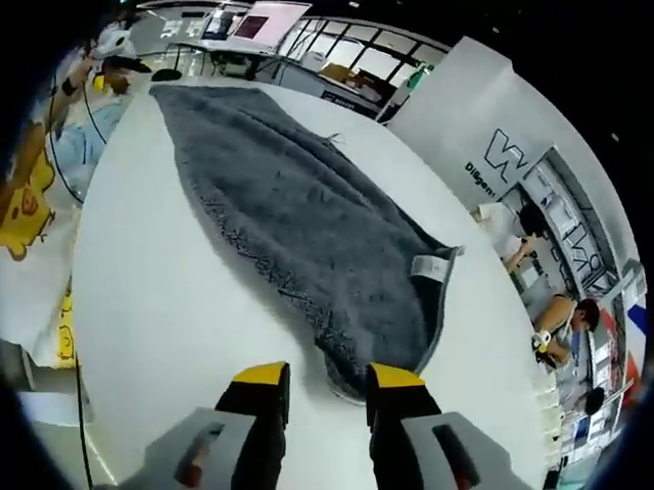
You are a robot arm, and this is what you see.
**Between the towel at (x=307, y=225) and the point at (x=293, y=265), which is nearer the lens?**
The point at (x=293, y=265)

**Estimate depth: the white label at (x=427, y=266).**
245 millimetres

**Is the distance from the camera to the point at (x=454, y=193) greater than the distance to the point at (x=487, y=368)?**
Yes

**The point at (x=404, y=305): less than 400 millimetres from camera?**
Yes

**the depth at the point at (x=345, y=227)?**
246 millimetres

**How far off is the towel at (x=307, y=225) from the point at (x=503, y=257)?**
1667 millimetres

